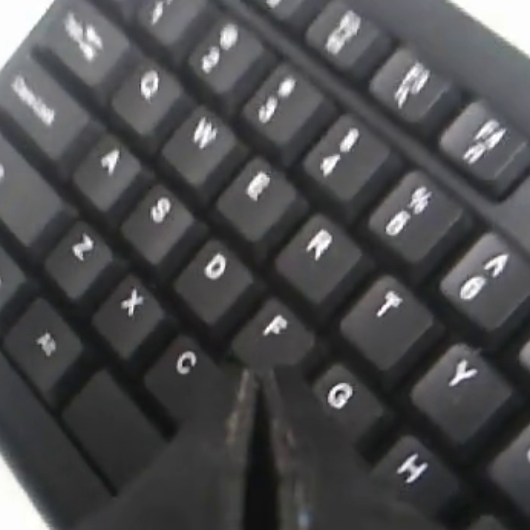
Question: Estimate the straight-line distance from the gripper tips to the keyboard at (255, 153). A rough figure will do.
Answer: Approx. 3 inches.

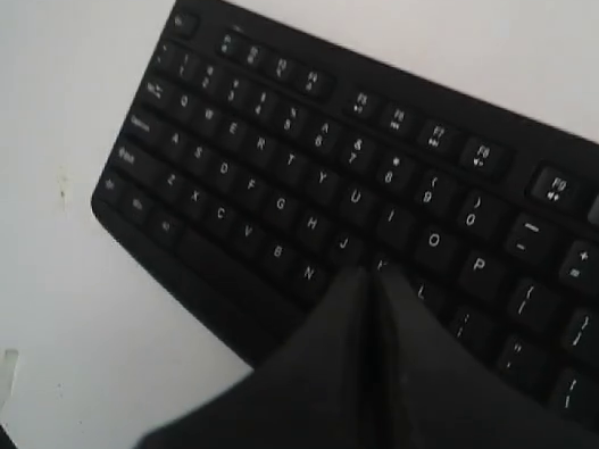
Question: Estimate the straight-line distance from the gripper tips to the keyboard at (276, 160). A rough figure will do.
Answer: Approx. 6 inches.

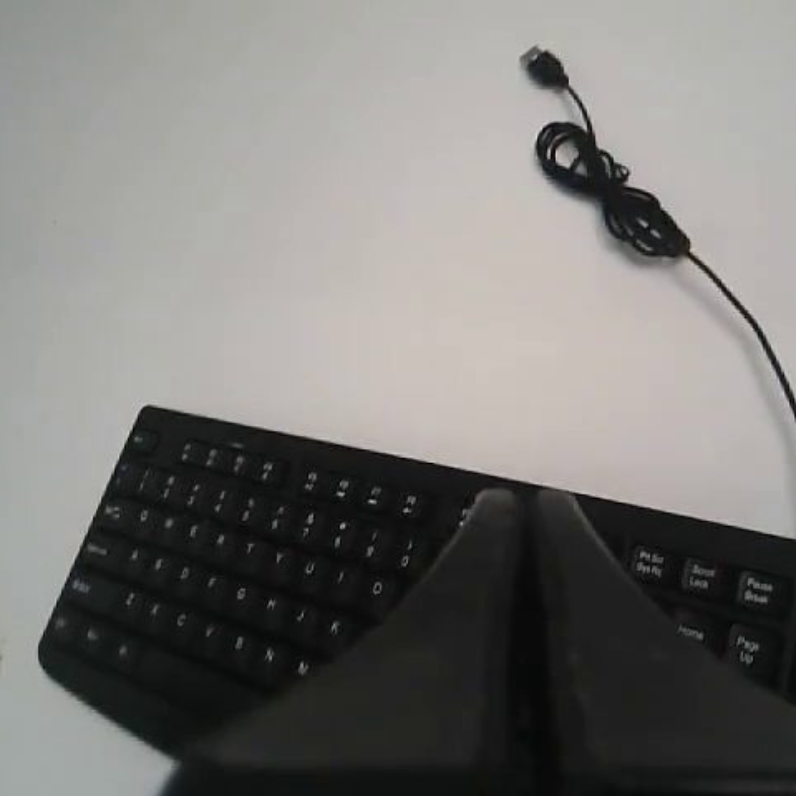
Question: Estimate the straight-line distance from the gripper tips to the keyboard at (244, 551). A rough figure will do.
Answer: Approx. 12 inches.

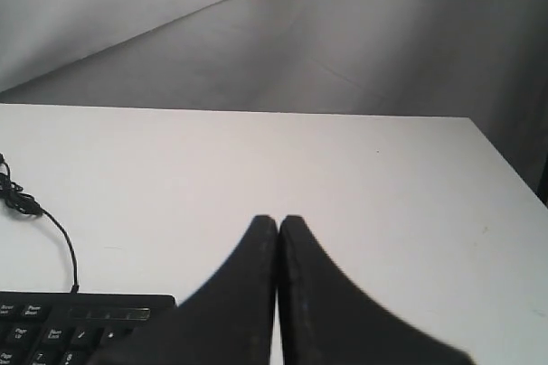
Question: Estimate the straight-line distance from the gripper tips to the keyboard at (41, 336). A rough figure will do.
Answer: Approx. 10 inches.

